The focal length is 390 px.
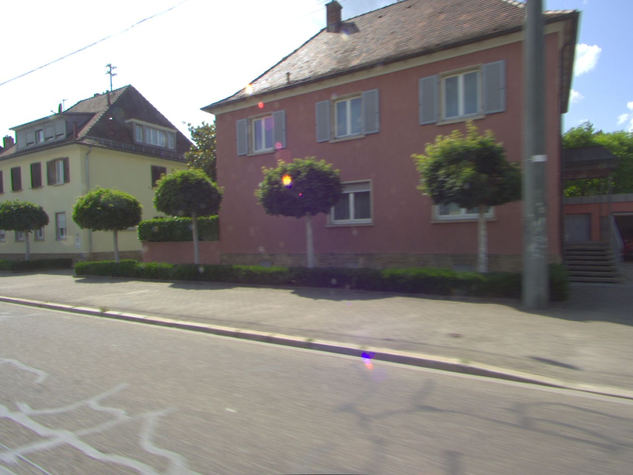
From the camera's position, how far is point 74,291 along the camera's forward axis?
37.5 feet

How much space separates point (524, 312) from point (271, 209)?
6.97 meters

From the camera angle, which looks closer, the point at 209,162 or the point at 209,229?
the point at 209,229

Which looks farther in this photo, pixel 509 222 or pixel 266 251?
pixel 266 251

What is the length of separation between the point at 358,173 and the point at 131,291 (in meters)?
7.94

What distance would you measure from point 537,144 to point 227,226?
12.3 metres

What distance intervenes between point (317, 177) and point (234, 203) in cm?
636

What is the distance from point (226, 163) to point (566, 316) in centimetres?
1346

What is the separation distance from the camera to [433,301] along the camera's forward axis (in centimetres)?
843

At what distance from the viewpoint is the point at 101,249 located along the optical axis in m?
23.1

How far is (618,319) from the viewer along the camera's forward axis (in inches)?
259

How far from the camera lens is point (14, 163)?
26.1 metres

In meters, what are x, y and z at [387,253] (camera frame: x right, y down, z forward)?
(2.37, 0.51, 12.85)

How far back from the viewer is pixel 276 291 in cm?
1037

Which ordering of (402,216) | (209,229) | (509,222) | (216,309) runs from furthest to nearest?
(209,229) > (402,216) > (509,222) > (216,309)

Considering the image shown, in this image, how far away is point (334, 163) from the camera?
45.5 feet

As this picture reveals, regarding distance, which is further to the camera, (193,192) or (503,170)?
(193,192)

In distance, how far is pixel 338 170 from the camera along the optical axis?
45.2 feet

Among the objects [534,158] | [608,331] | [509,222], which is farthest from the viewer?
[509,222]

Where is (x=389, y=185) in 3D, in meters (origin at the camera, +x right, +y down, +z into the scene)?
(2.42, -1.66, 12.80)

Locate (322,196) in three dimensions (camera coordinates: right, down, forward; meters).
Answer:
(0.18, -1.09, 10.91)

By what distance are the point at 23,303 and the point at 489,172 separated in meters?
12.1

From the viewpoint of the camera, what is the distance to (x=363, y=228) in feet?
43.7
